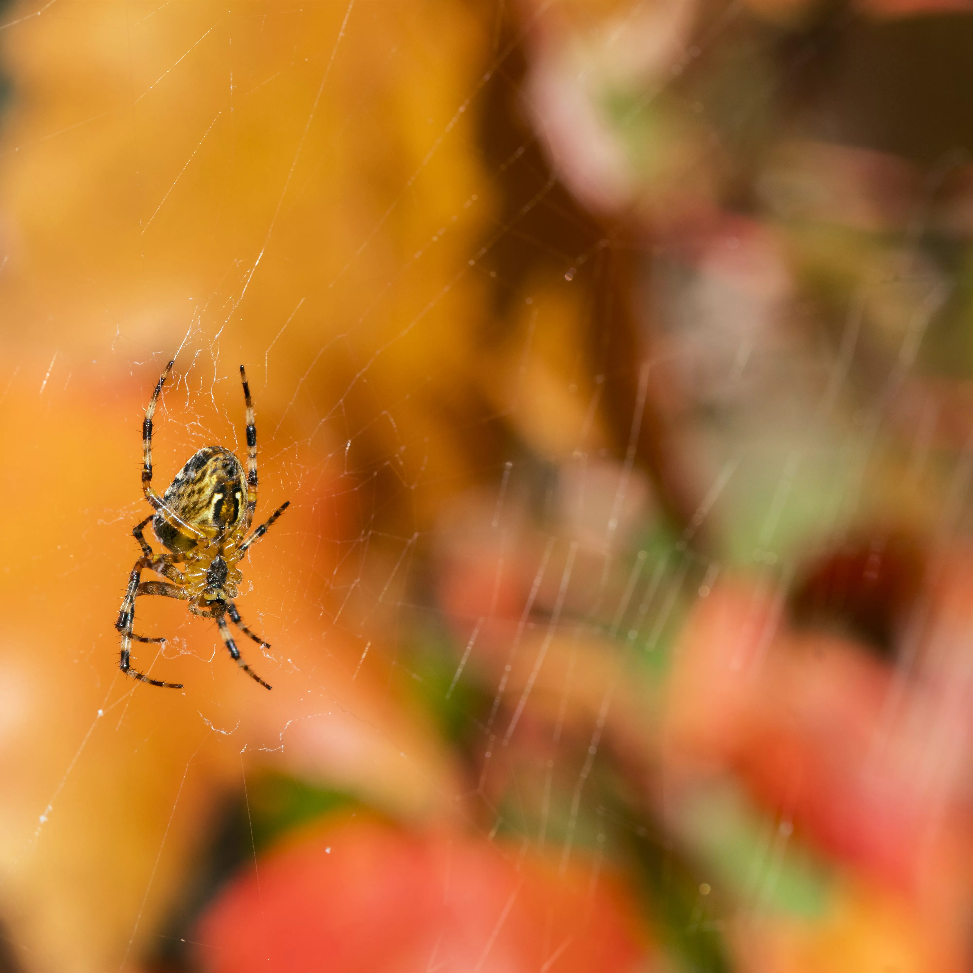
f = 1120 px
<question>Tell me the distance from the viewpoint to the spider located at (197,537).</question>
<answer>11.4 cm</answer>
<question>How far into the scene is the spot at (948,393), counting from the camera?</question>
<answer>14.1 cm</answer>
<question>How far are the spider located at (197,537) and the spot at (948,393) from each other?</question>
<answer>9.3 cm</answer>
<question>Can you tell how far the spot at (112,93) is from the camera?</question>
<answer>10.3 cm</answer>
